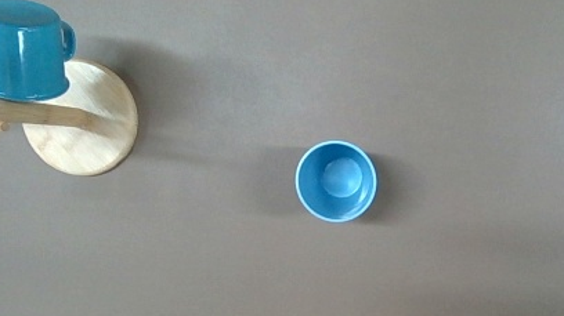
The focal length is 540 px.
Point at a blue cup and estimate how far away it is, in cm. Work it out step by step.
Location: (24, 40)
Endpoints: (26, 0), (26, 100)
Span in pixels = 100 − 0 = 100 px
True span ≈ 8.8 cm
Distance = focal length × true span / span in pixels = 540 × 8.8 / 100 = 47.5 cm
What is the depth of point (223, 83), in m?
0.610
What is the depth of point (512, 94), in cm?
60.6
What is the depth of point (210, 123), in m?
0.617
